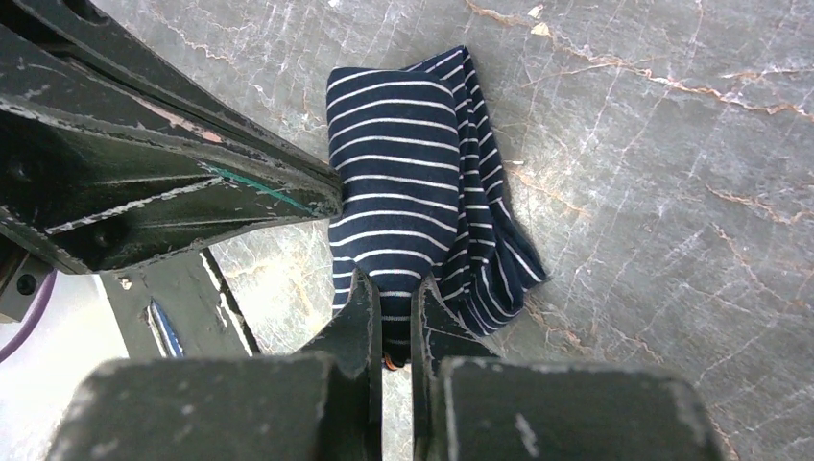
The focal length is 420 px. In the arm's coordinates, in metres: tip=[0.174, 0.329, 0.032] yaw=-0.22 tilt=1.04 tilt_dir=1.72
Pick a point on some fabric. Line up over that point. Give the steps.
Fabric: at (422, 225)
Going straight down, the gripper lands at: (435, 274)
Error right in the picture: about 0.015 m (measured in the arm's xy plane; from this camera angle, the point appears left of the landing spot)
Error up in the picture: about 0.018 m
Picture right, in the arm's axes = (cos(yaw), sin(yaw)) = (cos(-0.22), sin(-0.22)) = (0.976, -0.218)
Picture up, in the arm's axes = (-sin(yaw), cos(yaw)) = (0.218, 0.976)
Move = error right * picture right + error up * picture up = 0.015 * (0.976, -0.218) + 0.018 * (0.218, 0.976) = (0.019, 0.014) m
New position = tip + move = (0.174, 0.329) + (0.019, 0.014) = (0.193, 0.343) m
Length of the move = sqrt(0.019^2 + 0.014^2) = 0.024 m
Already lined up (within 0.02 m)? 0.024 >= 0.02, so no
